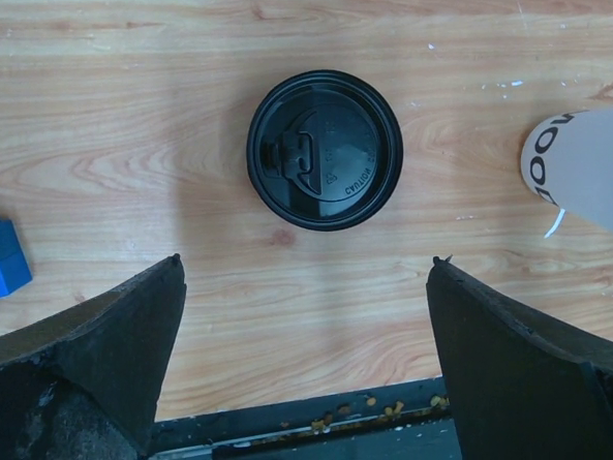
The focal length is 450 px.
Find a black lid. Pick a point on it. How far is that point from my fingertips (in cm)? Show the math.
Where the fingertips would meet: at (305, 268), depth ≈ 14.9 cm
Black lid: at (325, 140), depth ≈ 27.0 cm
Ahead = object depth − fingertip depth = 27.0 − 14.9 = 12.1 cm
Right of the fingertips ≈ 1.1 cm
Down from the fingertips ≈ -6.3 cm
Total distance = √(ahead² + right² + down²) = √(12.1² + 1.1² + (-6.3)²) = 13.7 cm
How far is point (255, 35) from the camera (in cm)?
27.7
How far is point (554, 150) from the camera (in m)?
0.285
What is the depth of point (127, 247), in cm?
27.6
